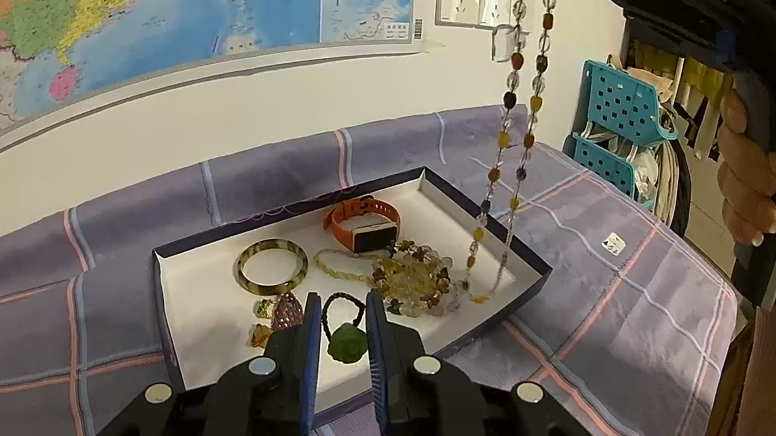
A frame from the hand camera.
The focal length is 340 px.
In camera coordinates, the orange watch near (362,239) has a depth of 29.9cm.
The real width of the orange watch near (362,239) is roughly 7.0cm.
